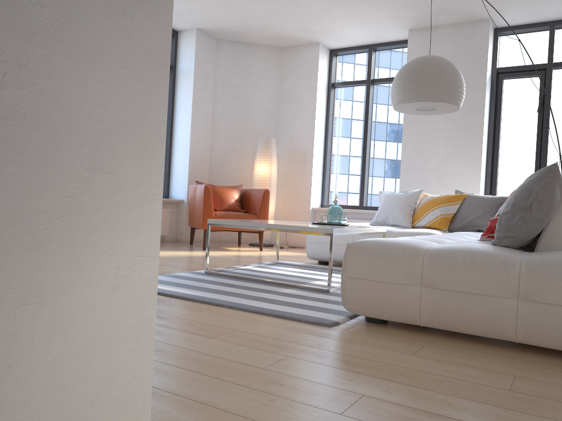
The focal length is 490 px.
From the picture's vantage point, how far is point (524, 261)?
6.89 ft

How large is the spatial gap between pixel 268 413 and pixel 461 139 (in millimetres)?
5409

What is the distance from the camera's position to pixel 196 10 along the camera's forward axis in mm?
6144

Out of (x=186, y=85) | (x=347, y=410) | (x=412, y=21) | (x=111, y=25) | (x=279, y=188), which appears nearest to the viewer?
(x=111, y=25)

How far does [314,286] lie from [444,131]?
3.57 metres

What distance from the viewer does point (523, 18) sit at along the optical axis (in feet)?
19.1

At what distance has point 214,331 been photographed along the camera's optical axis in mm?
2165

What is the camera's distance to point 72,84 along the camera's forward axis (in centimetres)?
65

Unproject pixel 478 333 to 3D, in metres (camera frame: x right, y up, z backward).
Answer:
(0.88, -0.55, -2.18)

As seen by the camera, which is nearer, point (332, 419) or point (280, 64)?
point (332, 419)

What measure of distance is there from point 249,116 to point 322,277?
3926mm

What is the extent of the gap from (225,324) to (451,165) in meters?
4.62

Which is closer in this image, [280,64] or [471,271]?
[471,271]

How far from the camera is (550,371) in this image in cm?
186

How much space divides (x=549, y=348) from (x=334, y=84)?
5.80 meters

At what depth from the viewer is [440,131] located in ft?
20.2

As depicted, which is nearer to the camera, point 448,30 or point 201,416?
point 201,416

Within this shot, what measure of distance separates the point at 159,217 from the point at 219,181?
6476 millimetres

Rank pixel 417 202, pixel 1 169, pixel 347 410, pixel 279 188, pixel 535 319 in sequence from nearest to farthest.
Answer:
pixel 1 169 < pixel 347 410 < pixel 535 319 < pixel 417 202 < pixel 279 188

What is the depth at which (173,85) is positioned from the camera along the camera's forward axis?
6.94 meters

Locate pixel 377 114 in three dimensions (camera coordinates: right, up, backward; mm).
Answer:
(1403, 1403, -7091)

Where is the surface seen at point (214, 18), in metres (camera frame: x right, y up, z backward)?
(-0.87, 2.52, -6.38)

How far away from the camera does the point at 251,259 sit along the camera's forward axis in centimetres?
515
